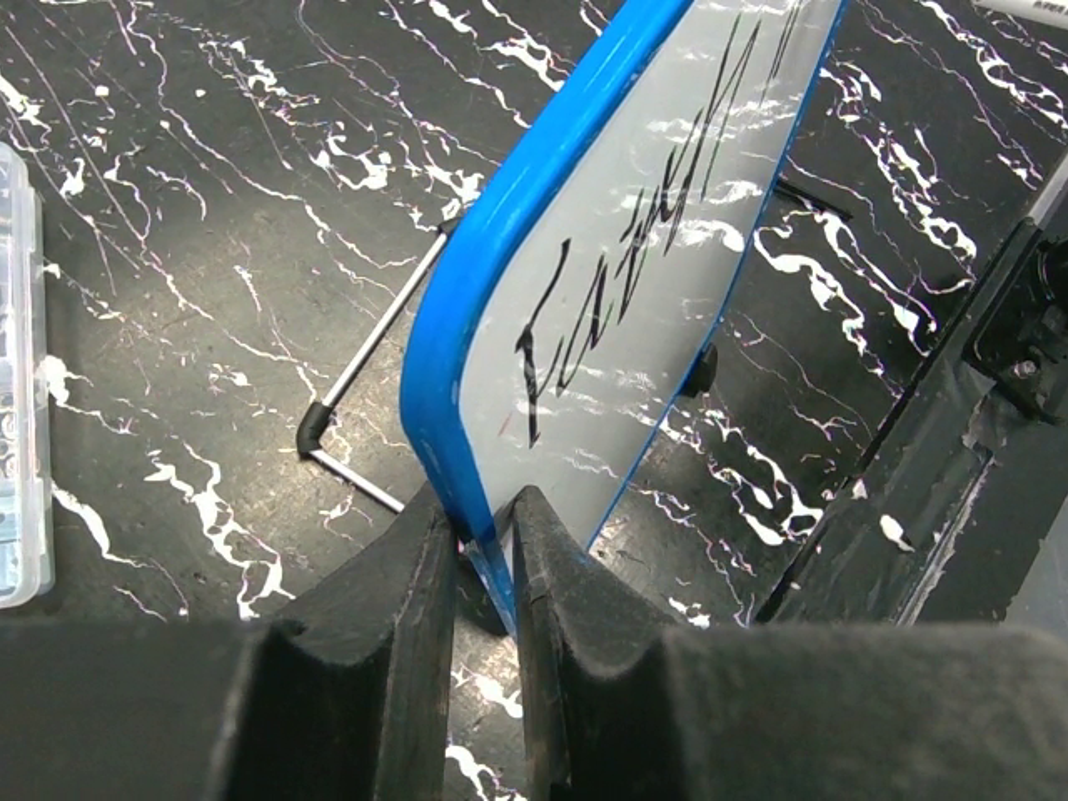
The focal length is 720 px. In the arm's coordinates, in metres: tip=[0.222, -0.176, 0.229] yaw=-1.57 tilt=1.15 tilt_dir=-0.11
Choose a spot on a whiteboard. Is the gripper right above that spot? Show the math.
Whiteboard: at (593, 254)
Spot straight below the gripper: (482, 493)
Gap right in the picture ≈ 0.004 m
Gap up in the picture ≈ 0.029 m
Picture right, in the arm's axes = (cos(yaw), sin(yaw)) = (cos(-1.57), sin(-1.57)) = (0.001, -1.000)
Picture up, in the arm's axes = (-sin(yaw), cos(yaw)) = (1.000, 0.001)
Move = gap right * picture right + gap up * picture up = 0.004 * (0.001, -1.000) + 0.029 * (1.000, 0.001) = (0.029, -0.004) m
New position = tip + move = (0.222, -0.176) + (0.029, -0.004) = (0.251, -0.180) m
Length of the move = sqrt(0.029^2 + (-0.004)^2) = 0.029 m
Lined up (within 0.02 m)? 0.029 >= 0.02, so no
